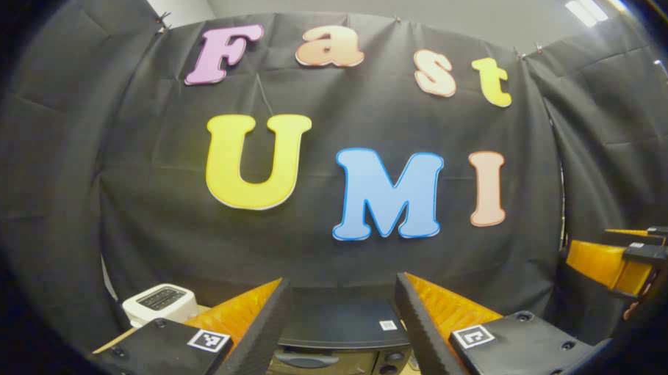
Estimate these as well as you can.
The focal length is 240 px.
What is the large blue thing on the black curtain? It is a cut-out letter M.
Is the spot at 417,2 nearer the camera than the spot at 478,202, or is it the reverse? spot at 478,202
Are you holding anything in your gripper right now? No, your gripper is open and there is nothing between its fingers.
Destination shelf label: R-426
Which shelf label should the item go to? R-426
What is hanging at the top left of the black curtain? A purple letter F.
Depth estimate for the electric oven at 341,346, please. [cm] Round it. Leave out the unit. 34
